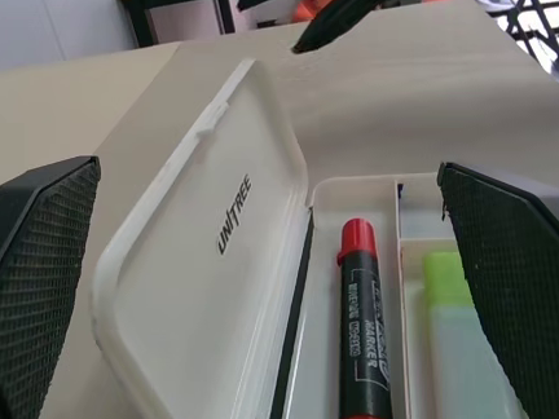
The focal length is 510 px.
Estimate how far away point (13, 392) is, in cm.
6.4
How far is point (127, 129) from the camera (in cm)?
49.7
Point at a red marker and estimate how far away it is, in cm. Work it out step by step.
Position in the image: (357, 338)
Edge pixels: (341, 335), (385, 335)
Size in the image = 385 - 341 = 44 px
Actual size ≈ 1.7 cm
Distance = focal length × actual size / size in the image = 510 × 1.7 / 44 = 19.7 cm
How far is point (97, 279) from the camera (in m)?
0.132
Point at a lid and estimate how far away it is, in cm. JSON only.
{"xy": [211, 234], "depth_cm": 20.1}
